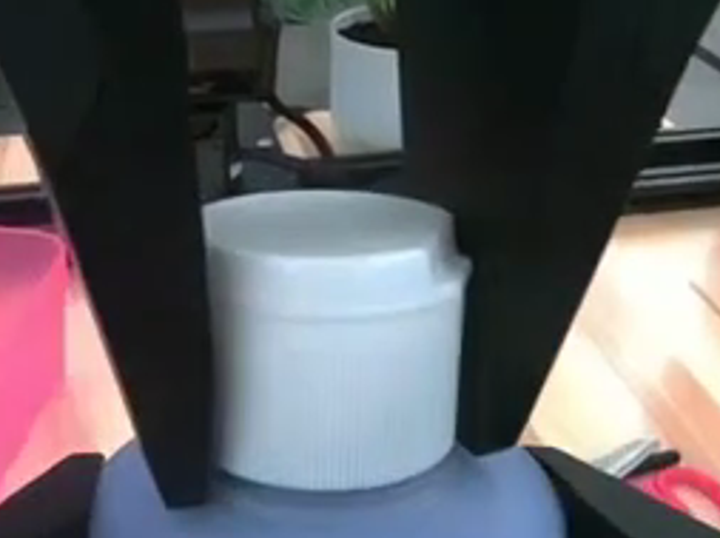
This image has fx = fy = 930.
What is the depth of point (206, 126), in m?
0.498
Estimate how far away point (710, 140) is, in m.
0.589
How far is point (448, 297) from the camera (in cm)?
8.0
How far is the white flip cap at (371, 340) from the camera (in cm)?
8.4
